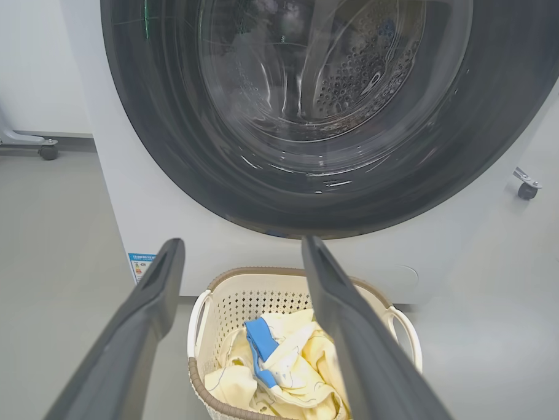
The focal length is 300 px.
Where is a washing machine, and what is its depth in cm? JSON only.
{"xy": [317, 105], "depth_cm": 40.3}
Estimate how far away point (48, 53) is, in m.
0.878
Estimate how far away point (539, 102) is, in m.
0.300
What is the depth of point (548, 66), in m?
0.282
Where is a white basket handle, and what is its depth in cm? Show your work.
Position in the image: (200, 311)
Edges: (188, 357), (204, 291)
Apparent size = √((204 - 188)² + (357 - 291)²) = 68 px
Real size ≈ 8.8 cm
Distance = focal length · real size / apparent size = 300 · 8.8 / 68 = 38.8 cm
